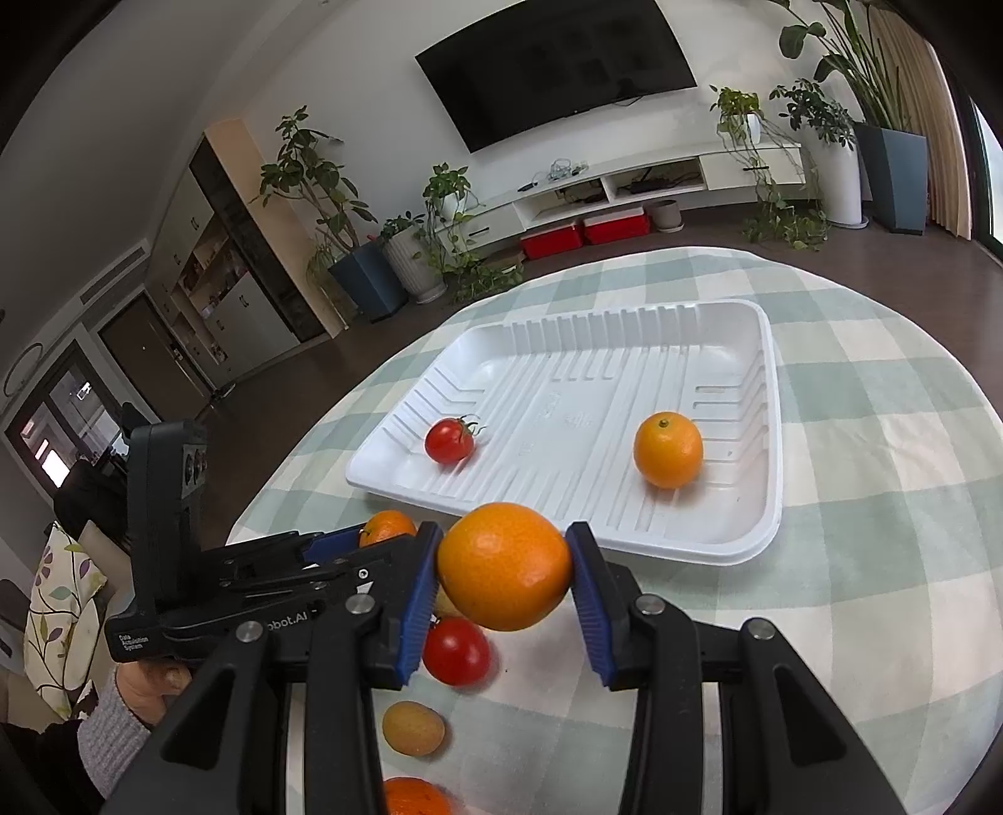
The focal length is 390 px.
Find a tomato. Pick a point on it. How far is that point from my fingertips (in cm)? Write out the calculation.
Where the fingertips would meet: at (505, 542), depth ≈ 12.9 cm
Tomato: at (450, 441), depth ≈ 26.5 cm
Forward = object depth - fingertip depth = 26.5 - 12.9 = 13.6 cm
Right of the fingertips ≈ -3.7 cm
Down from the fingertips ≈ -3.3 cm
Total distance = √(forward² + right² + down²) = √(13.6² + (-3.7)² + (-3.3)²) = 14.5 cm
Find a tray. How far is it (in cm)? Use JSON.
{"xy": [740, 546], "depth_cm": 12.0}
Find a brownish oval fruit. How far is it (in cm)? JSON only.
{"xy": [414, 728], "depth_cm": 12.6}
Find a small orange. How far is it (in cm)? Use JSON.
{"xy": [668, 450], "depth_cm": 17.0}
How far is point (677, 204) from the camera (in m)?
1.599
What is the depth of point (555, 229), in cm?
191.4
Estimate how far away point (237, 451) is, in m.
2.265
